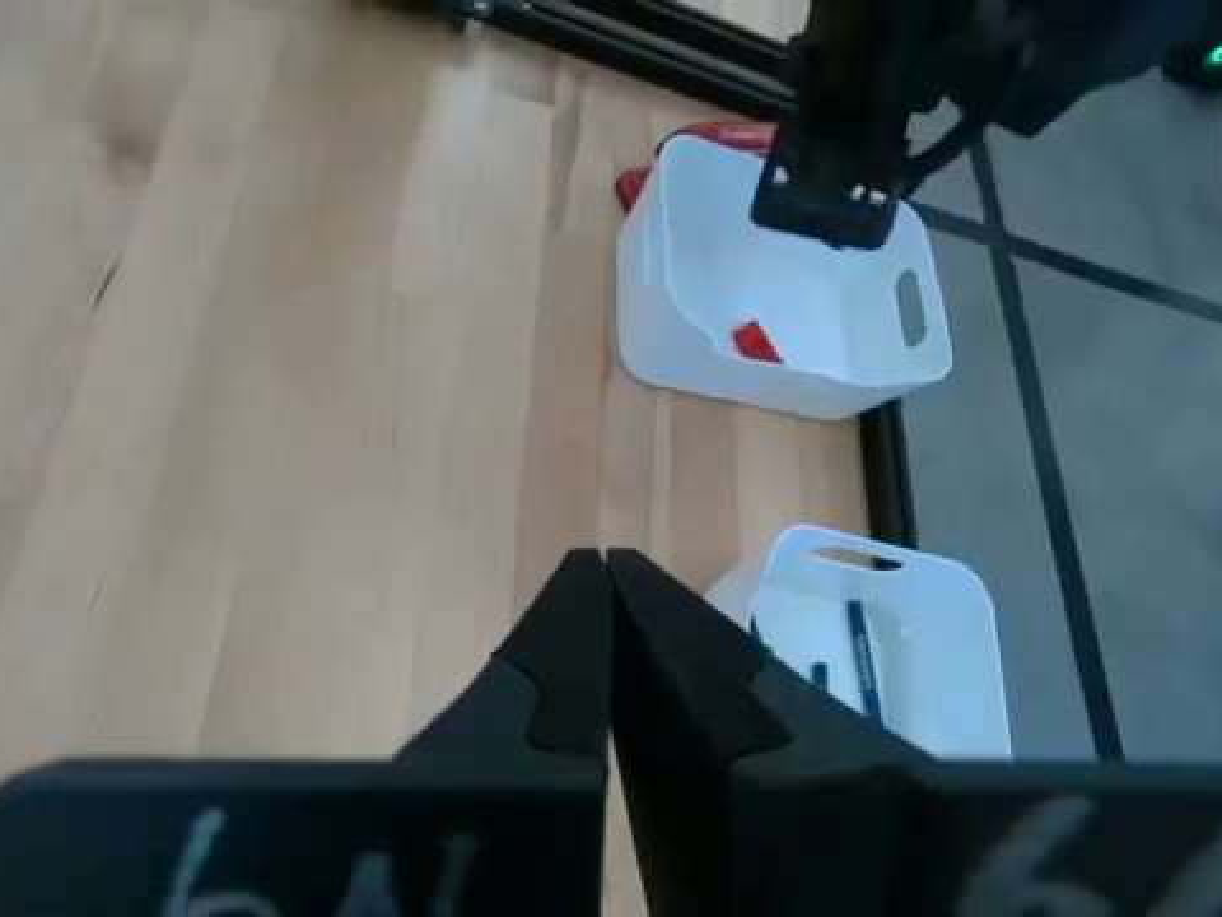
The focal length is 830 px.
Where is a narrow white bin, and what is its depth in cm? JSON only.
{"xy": [714, 276], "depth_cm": 57.9}
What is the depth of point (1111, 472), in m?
1.95
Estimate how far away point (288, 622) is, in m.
0.40
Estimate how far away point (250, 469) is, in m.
0.42
